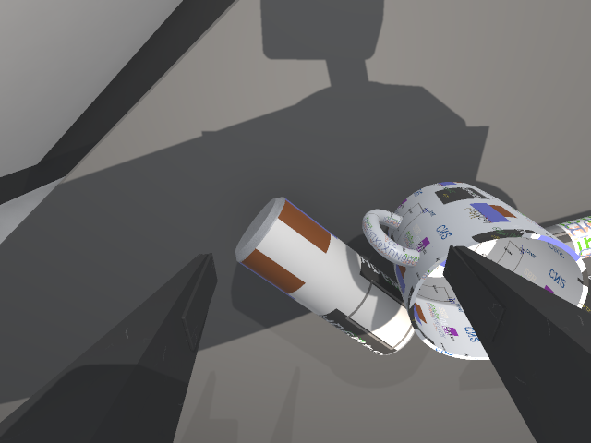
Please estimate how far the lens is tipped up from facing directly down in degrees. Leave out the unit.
28
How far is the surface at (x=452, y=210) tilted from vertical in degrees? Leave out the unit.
2
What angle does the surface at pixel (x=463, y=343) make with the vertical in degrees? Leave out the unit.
0
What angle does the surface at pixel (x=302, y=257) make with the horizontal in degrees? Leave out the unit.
31
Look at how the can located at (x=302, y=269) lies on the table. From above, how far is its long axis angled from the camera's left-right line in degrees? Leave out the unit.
39
